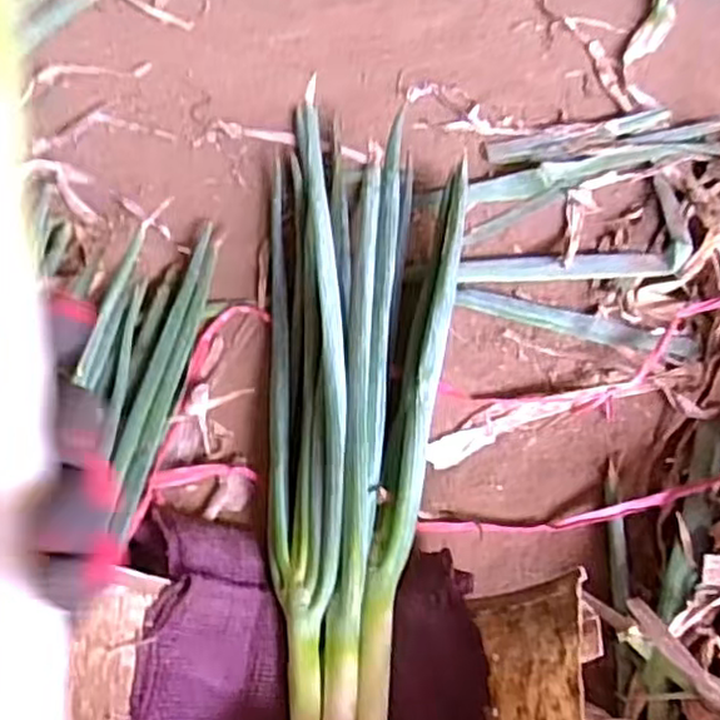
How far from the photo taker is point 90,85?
878 mm

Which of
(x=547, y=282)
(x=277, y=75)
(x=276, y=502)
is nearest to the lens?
(x=276, y=502)

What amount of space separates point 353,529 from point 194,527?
0.13 metres

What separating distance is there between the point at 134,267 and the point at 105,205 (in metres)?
0.10

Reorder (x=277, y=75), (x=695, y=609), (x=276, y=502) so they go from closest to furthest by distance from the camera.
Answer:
(x=695, y=609) < (x=276, y=502) < (x=277, y=75)

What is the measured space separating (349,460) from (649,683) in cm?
26.6

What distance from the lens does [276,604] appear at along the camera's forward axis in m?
0.56

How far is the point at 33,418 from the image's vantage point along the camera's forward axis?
231 millimetres

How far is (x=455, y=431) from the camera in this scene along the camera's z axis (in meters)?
0.68

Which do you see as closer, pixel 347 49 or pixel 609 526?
pixel 609 526

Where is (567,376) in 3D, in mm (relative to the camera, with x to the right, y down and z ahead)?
(193, 18, 729)

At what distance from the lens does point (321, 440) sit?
23.85 inches

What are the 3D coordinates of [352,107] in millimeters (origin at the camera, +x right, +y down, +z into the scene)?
(-11, -287, 916)

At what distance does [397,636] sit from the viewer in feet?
1.79

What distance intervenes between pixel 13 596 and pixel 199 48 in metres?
0.86

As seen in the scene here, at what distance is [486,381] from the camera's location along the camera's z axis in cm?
71.8

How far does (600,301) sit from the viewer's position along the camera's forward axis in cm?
77.9

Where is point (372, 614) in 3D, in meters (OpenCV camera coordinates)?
(0.009, 0.186, 0.542)

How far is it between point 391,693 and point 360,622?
2.08 inches

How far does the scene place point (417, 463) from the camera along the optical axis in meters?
0.59

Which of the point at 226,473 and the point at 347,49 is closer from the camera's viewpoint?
the point at 226,473

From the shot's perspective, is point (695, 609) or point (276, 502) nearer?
point (695, 609)

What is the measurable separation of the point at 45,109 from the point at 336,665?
0.67m
